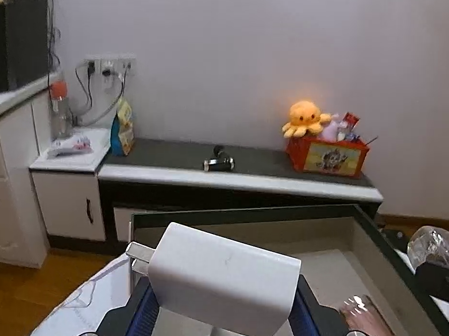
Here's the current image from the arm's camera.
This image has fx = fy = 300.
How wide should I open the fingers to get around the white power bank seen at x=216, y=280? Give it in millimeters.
49 millimeters
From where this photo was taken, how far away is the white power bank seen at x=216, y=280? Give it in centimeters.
9.2 centimeters
